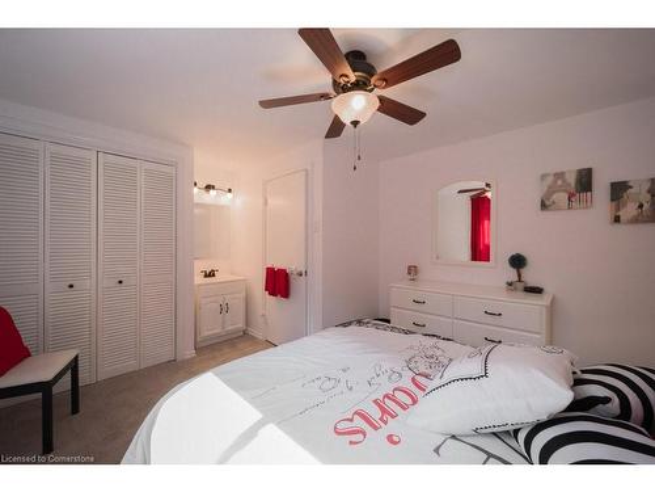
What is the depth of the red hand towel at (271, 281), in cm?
307.4
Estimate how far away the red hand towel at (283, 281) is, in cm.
295.7
